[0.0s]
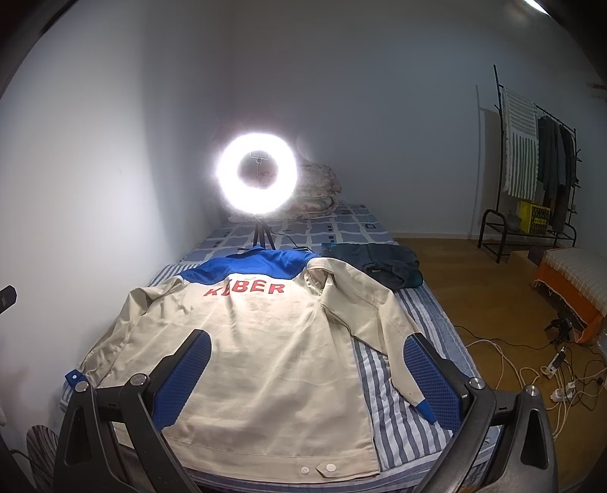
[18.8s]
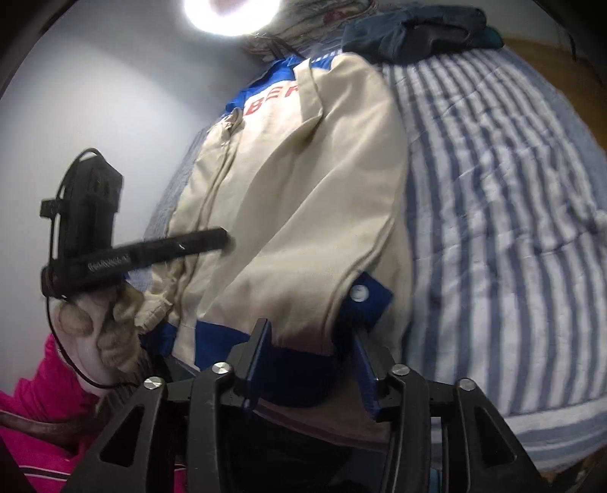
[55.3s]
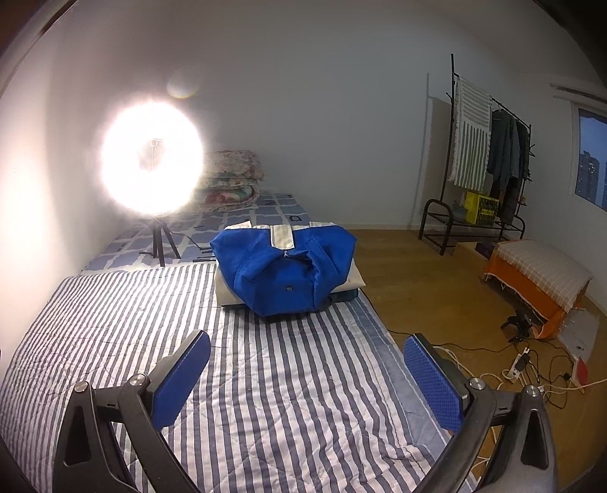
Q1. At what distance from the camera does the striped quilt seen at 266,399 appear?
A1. 33.6 cm.

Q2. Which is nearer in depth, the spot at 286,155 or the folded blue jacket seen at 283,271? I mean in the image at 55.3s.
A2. The folded blue jacket seen at 283,271.

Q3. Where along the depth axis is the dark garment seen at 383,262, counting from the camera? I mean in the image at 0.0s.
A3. 70.1 cm.

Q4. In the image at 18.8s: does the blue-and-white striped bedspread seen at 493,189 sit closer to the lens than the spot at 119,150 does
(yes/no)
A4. Yes.

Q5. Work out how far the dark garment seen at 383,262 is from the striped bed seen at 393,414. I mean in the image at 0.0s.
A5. 47.3 cm.

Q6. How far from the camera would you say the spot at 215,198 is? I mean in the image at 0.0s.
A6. 144.9 cm.

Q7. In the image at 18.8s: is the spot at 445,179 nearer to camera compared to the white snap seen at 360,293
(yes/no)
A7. No.

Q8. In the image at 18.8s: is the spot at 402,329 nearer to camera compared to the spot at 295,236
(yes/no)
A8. Yes.

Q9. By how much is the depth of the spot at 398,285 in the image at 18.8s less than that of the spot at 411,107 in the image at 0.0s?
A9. 143.6 cm.

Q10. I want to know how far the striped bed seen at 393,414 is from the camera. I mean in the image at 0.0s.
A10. 32.2 cm.

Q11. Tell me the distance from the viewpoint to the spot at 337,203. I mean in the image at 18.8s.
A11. 17.5 cm.

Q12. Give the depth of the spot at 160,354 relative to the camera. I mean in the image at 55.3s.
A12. 38.0 cm.

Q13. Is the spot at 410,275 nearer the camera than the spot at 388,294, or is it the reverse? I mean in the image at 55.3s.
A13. The spot at 388,294.

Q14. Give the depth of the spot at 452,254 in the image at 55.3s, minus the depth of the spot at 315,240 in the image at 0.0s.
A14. 58.7 cm.

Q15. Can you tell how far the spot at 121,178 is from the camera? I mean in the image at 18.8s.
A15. 18.4 cm.

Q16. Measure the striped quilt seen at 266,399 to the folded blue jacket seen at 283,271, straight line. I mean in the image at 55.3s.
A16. 24.1 cm.

